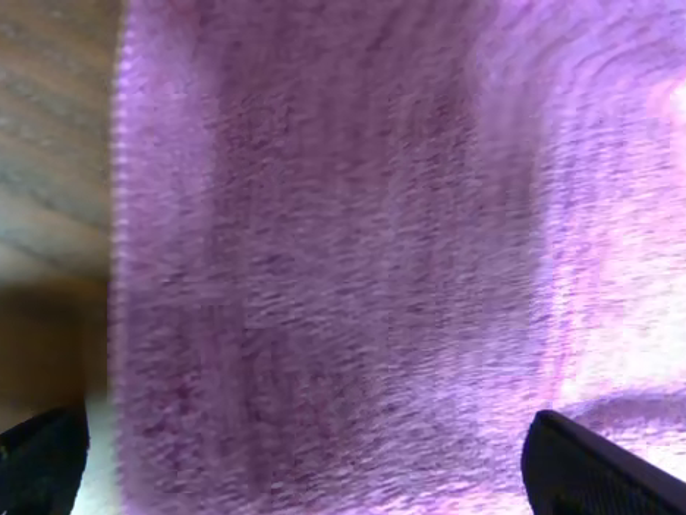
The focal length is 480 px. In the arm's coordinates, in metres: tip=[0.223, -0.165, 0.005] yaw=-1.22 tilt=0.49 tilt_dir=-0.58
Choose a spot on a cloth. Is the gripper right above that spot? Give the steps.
Cloth: pixel (439, 184)
Spot straight below the gripper: (264, 397)
Gap right in the image ≈ 0.044 m
Gap up in the image ≈ 0.050 m
Image right, in the arm's axes = (cos(yaw), sin(yaw)) = (cos(-1.22), sin(-1.22)) = (0.344, -0.939)
Image up, in the arm's axes = (-sin(yaw), cos(yaw)) = (0.939, 0.344)
Move = gap right · image right + gap up · image up = 0.044 · (0.344, -0.939) + 0.050 · (0.939, 0.344) = (0.062, -0.024) m
Goal = tip + move = (0.223, -0.165) + (0.062, -0.024) = (0.285, -0.189) m
Distance to move = √(0.062² + (-0.024)²) = 0.066 m
Lined up (within 0.02 m)? 0.066 ≥ 0.02, so no
